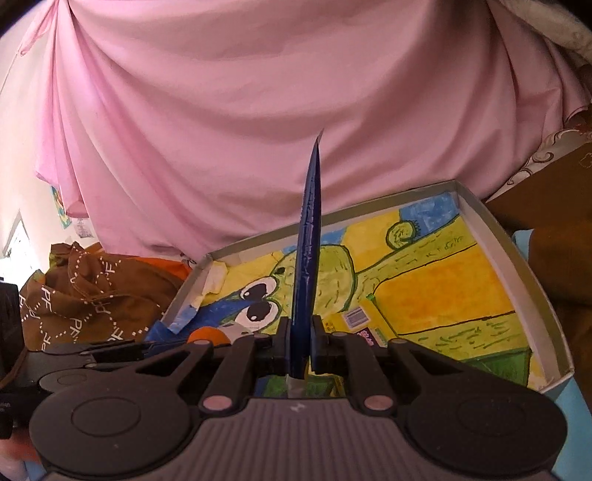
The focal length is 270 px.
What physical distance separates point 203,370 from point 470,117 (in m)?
0.344

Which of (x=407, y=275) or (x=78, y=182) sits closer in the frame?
(x=407, y=275)

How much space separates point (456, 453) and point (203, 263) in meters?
0.381

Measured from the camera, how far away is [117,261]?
355mm

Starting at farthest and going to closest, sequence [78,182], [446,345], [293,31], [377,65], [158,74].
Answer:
[78,182], [158,74], [293,31], [377,65], [446,345]

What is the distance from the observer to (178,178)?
14.82 inches

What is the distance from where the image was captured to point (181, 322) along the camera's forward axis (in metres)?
0.301

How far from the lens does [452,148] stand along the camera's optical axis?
0.257 meters

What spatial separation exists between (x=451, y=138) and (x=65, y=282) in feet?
1.863

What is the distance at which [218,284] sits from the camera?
365 millimetres

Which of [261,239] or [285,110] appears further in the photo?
[261,239]

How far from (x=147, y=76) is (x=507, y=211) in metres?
0.517

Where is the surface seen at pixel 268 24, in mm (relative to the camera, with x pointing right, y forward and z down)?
(-42, 274, -316)

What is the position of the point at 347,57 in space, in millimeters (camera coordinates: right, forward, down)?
(59, 269, -244)

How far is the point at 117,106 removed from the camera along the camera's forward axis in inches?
14.12

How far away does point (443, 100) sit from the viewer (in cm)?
25.1

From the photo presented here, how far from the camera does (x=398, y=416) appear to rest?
2.01 inches

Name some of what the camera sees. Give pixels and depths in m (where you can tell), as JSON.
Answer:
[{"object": "orange", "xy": [207, 335]}, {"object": "flat dark blue snack packet", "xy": [308, 266], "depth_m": 0.130}]
